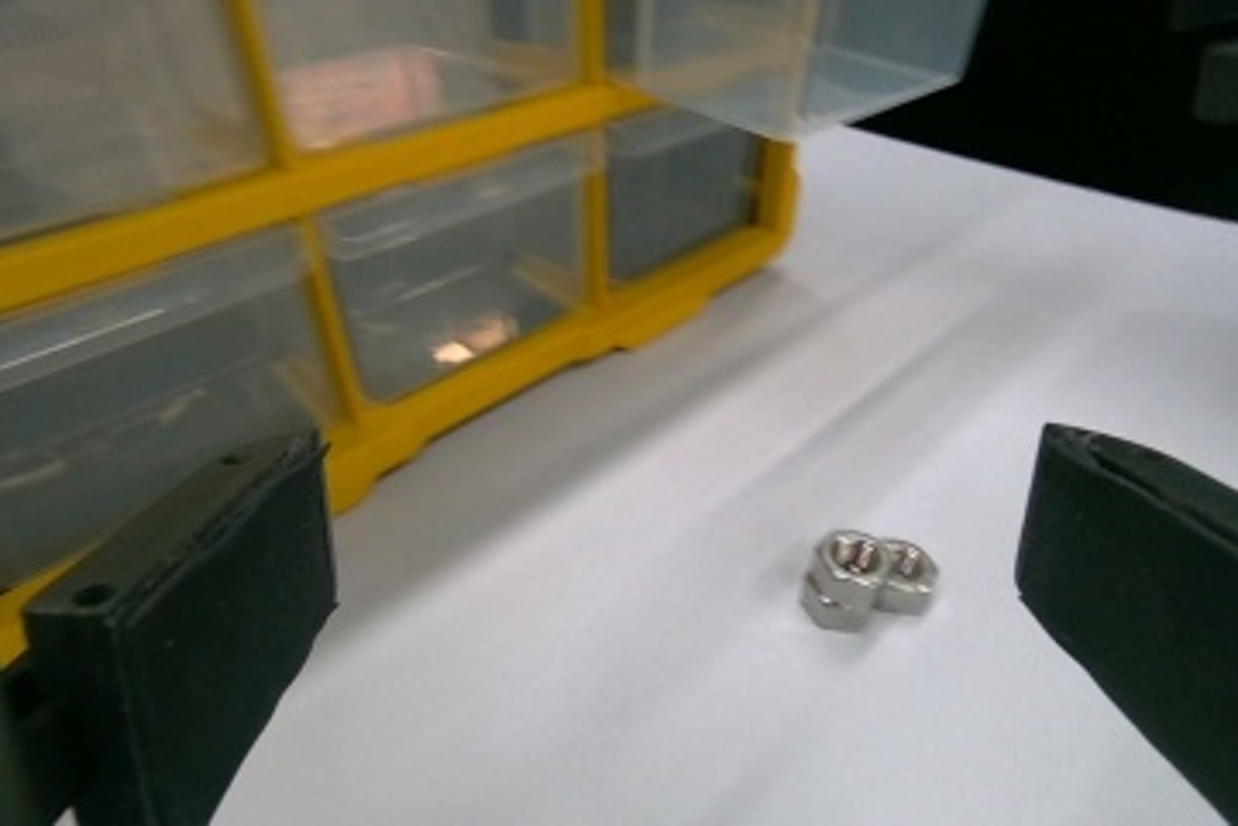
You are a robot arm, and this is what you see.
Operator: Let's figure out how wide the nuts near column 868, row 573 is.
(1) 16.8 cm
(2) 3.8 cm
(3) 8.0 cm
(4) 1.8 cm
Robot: (2)
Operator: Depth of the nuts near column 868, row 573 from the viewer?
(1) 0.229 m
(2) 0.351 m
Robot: (1)
